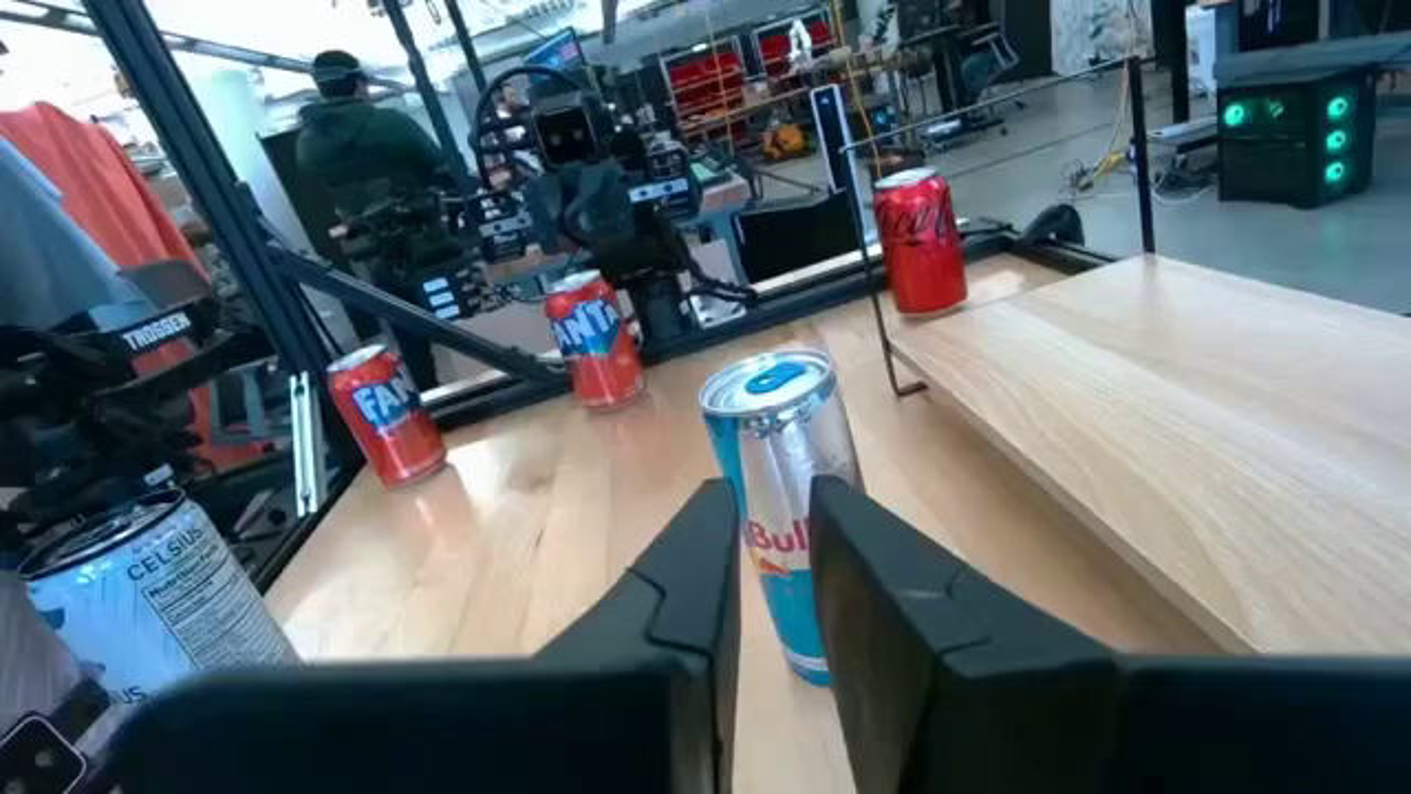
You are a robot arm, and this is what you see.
Were the red can at (369, 382) exchanged with an item placed at the very middle of the picture, in which direction, right or left, would the item be carried?
A. right B. left
B. left
Would the white can at (148, 603) need a longer hook than the red can at (369, 382) to pull it in to the camera?
A. yes B. no
B. no
Gust hitting the red can at (369, 382) on its centre-facing side: would it move right or left in the photo?
A. left B. right
A. left
Plotting raw top-origin pixel (x, y) centers on a standard y-up chart, which point sits nearer the chart's top, the red can at (369, 382) or the white can at (148, 603)?
A. the red can B. the white can
B. the white can
